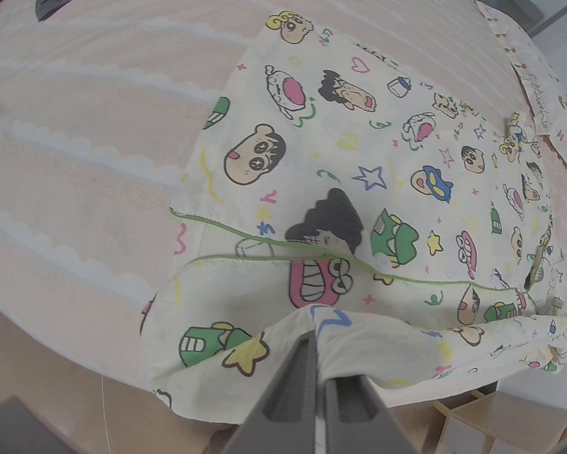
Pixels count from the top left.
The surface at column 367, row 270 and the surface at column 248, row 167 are 11 cm apart.
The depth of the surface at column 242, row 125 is 15 cm.
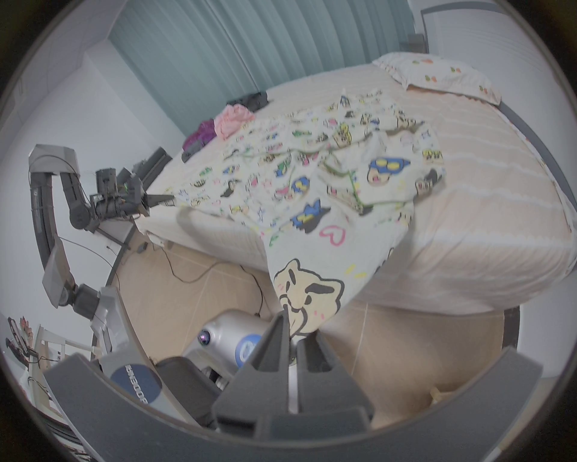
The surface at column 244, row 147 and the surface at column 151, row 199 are 30 cm apart.
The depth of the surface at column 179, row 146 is 211 cm.
